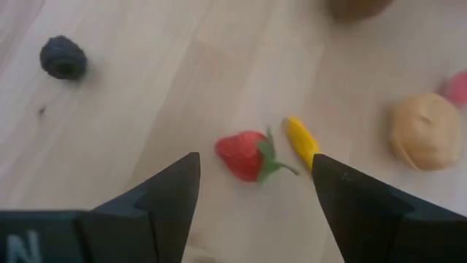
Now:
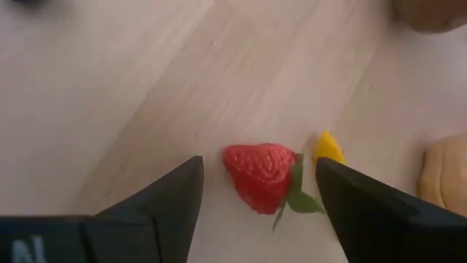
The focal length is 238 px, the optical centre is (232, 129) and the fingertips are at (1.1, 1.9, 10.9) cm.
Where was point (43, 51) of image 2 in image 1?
[89, 104]
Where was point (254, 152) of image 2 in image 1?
[236, 140]
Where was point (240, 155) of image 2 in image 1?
[227, 145]
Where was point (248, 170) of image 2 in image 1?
[233, 154]
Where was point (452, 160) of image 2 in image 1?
[407, 116]
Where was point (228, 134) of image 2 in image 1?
[220, 128]
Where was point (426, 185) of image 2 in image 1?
[395, 142]
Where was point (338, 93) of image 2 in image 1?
[299, 84]
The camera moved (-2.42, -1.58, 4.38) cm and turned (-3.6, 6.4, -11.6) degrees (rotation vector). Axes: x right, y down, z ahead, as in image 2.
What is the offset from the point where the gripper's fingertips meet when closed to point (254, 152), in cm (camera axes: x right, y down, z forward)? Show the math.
Match in image 1: (236, 140)
Lens distortion: small
Corrected for the turn = (236, 140) rotated by (3.6, -6.4, 11.6) degrees = (209, 123)
Disparity in x = 209 - 254 = -45 px
Pixels from centre = 209 - 232 = -23 px
Depth = (focal length * move right - pixels from centre * move ahead) / disparity = (238 * (-2.42) - (-23) * 4.38) / (-45) = (-575.96 - (-100.74)) / (-45) = -475.22 / (-45) = 10.6 cm
Right of the camera = (x - centre x) * depth / focal length = (254 - 232) * 10.6 / 238 = 1.0 cm
Down from the camera = (y - centre y) * depth / focal length = (152 - 129) * 10.6 / 238 = 1.0 cm
From the fingertips = (right, down, depth) - fingertips = (1.0, 1.0, 10.6) - (1.1, 1.9, 10.9) = (-0.1, -0.9, -0.3) cm
If I closed now, would that point be between the fingertips? yes
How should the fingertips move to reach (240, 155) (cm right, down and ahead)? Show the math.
Match in image 1: (227, 145)
Lens distortion: small
Corrected for the turn = (227, 145) rotated by (3.6, -6.4, 11.6) degrees = (199, 126)
Disparity in x = 199 - 240 = -41 px
Pixels from centre = 199 - 232 = -33 px
Depth = (focal length * move right - pixels from centre * move ahead) / disparity = (238 * (-2.42) - (-33) * 4.38) / (-41) = (-575.96 - (-144.54)) / (-41) = -431.42 / (-41) = 10.5 cm
Right of the camera = (x - centre x) * depth / focal length = (240 - 232) * 10.5 / 238 = 0.4 cm
Down from the camera = (y - centre y) * depth / focal length = (155 - 129) * 10.5 / 238 = 1.1 cm
From the fingertips = (right, down, depth) - fingertips = (0.4, 1.1, 10.5) - (1.1, 1.9, 10.9) = (-0.7, -0.8, -0.4) cm
If I closed now, would that point be between the fingertips? yes
